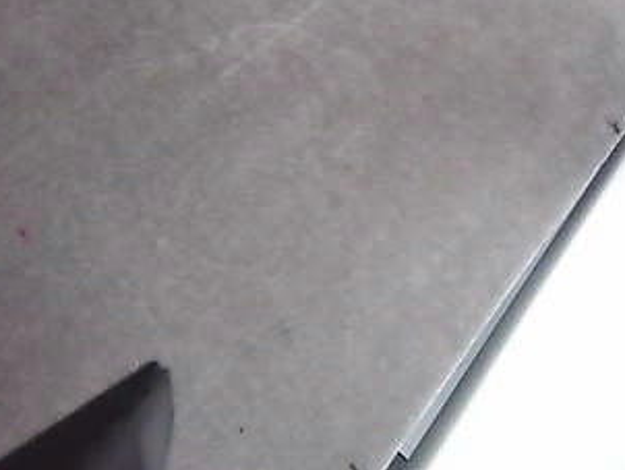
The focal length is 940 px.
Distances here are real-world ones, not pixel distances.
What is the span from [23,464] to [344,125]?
0.298m

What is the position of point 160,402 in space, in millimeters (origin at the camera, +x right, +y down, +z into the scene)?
(-19, 21, 122)

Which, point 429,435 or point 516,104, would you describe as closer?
point 429,435

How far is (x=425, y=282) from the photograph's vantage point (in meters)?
0.379

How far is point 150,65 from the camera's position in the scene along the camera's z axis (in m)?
0.360

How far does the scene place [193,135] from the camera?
35.9cm

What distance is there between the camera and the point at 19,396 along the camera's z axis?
1.011ft

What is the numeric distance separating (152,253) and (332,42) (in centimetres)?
12.4

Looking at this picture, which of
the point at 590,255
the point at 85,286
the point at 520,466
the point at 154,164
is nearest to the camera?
the point at 85,286

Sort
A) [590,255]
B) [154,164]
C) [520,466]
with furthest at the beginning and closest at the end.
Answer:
1. [590,255]
2. [520,466]
3. [154,164]

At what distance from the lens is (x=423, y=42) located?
0.419 metres

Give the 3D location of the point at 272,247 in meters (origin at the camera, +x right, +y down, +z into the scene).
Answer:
(-0.015, 0.005, 0.357)

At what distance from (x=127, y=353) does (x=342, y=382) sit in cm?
7.8

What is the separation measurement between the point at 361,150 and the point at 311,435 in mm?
117

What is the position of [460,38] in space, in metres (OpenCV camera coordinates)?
(0.069, -0.092, 0.430)

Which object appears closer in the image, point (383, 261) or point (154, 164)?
point (154, 164)

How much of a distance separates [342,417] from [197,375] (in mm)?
55

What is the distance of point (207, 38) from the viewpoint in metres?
0.374

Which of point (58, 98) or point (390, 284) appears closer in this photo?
point (58, 98)

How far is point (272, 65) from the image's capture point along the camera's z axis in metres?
0.382

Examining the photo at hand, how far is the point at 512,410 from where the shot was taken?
0.379m

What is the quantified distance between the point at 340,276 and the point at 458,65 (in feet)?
0.406

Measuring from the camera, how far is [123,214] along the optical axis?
33.8 centimetres
